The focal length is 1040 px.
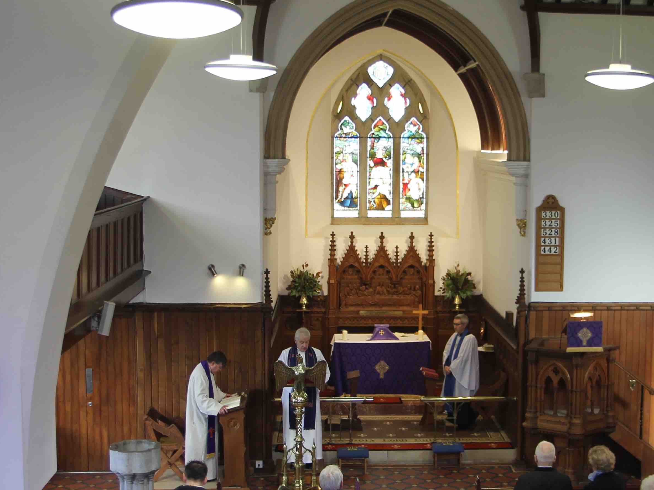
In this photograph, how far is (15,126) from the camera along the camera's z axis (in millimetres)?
5667

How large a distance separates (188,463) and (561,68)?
7297 mm

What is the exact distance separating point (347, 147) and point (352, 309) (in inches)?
113

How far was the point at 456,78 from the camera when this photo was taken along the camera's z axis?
55.6 feet

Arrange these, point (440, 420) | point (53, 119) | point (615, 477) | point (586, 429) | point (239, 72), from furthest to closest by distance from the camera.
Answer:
point (440, 420), point (586, 429), point (239, 72), point (615, 477), point (53, 119)

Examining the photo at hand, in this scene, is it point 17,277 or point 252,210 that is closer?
point 17,277

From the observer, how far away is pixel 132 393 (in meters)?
12.4

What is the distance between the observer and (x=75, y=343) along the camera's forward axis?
10204mm

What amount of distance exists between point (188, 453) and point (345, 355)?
14.8 feet

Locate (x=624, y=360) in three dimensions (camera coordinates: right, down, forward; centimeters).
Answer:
(365, 142, 1254)

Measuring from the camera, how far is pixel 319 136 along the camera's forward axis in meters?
17.9

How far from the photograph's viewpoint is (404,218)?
1800 cm

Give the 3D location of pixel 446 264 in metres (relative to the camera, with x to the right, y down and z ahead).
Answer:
(2.03, 0.34, 17.59)

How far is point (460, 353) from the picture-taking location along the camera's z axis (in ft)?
44.5

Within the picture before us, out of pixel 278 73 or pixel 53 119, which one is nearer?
pixel 53 119

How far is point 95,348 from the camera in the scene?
483 inches

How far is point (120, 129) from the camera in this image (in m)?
5.88

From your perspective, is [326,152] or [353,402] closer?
[353,402]

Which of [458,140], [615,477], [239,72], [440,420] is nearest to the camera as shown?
[615,477]

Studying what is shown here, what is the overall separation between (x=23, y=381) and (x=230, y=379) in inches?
262

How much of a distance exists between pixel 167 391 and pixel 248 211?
7.62 ft

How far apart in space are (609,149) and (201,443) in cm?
585

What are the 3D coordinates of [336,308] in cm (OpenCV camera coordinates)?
(16, 104, 1720)
